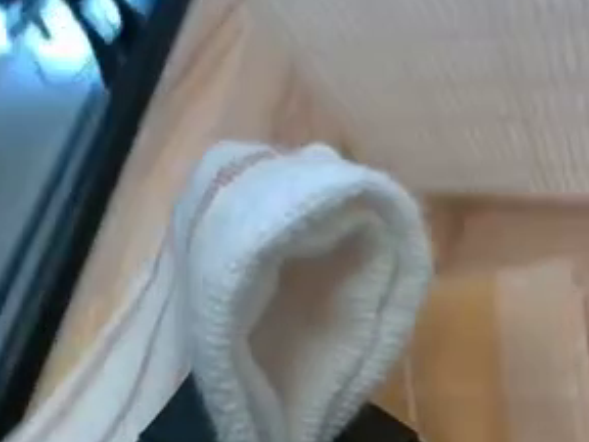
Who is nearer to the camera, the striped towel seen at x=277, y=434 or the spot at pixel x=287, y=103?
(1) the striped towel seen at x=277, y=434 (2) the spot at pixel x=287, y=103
(1) the striped towel seen at x=277, y=434
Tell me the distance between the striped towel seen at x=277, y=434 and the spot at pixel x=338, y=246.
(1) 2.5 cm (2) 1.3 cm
(1) 2.5 cm
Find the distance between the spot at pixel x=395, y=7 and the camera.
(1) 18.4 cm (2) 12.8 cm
(1) 18.4 cm
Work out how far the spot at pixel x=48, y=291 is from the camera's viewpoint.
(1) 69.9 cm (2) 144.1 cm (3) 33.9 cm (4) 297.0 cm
(3) 33.9 cm
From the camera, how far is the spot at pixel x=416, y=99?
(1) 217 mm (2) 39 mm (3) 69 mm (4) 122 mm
(1) 217 mm
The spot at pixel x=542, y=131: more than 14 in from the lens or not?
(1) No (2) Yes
(1) No
